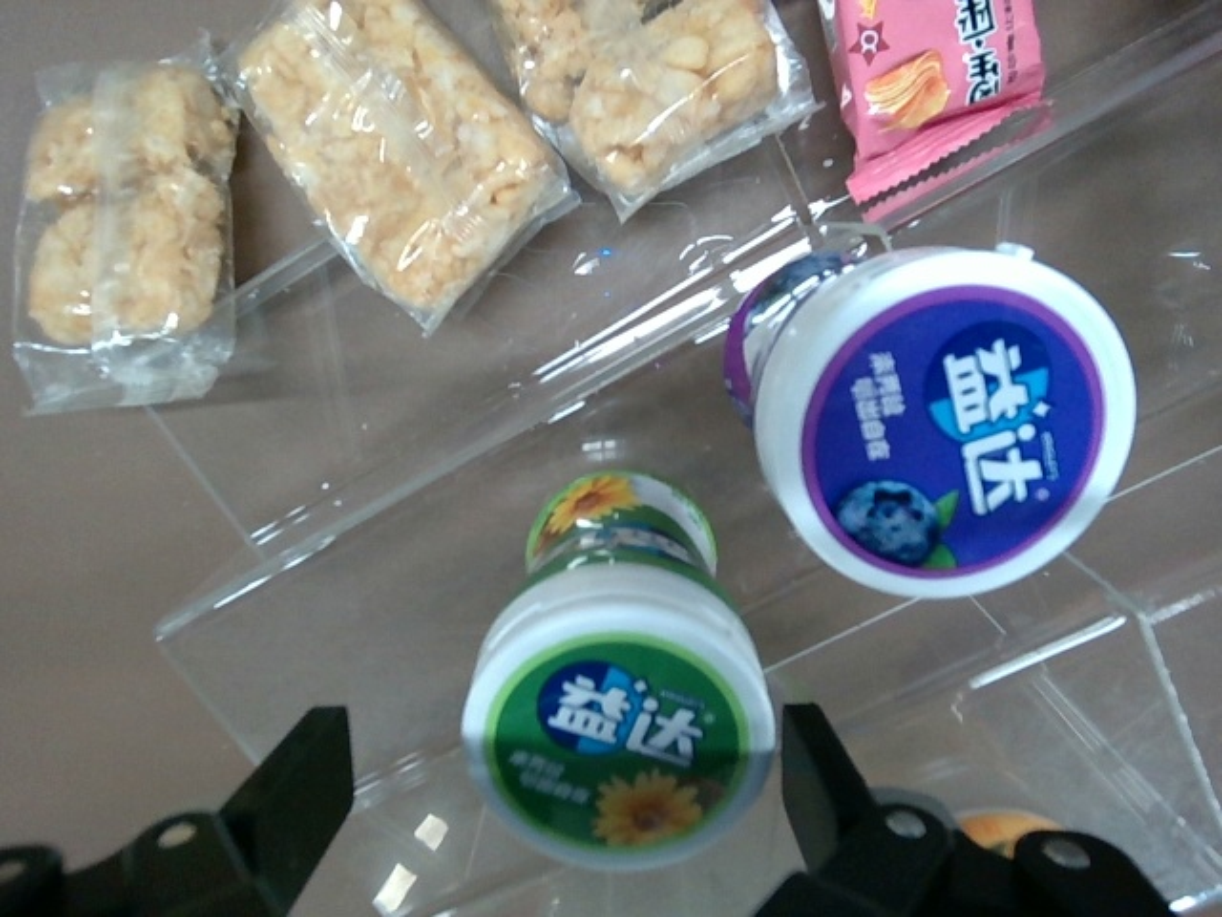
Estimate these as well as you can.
Would the blue-lidded canister go between two walls 4cm apart? Write 1 for yes and 0 for no.
0
what is distance of the green gum to the camera
[centimeters]
12.4
